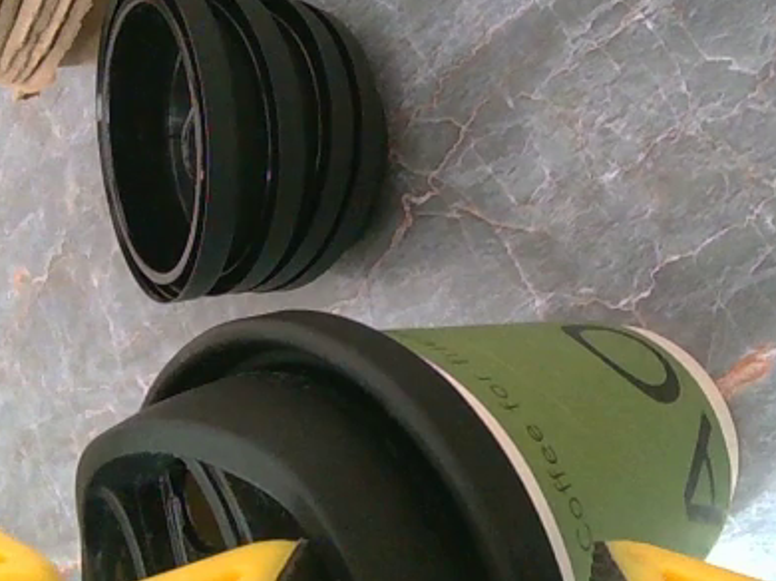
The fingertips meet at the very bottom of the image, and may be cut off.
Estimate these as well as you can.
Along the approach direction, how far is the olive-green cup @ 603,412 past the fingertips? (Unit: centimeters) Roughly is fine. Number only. 4
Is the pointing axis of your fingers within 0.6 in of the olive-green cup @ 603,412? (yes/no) No.
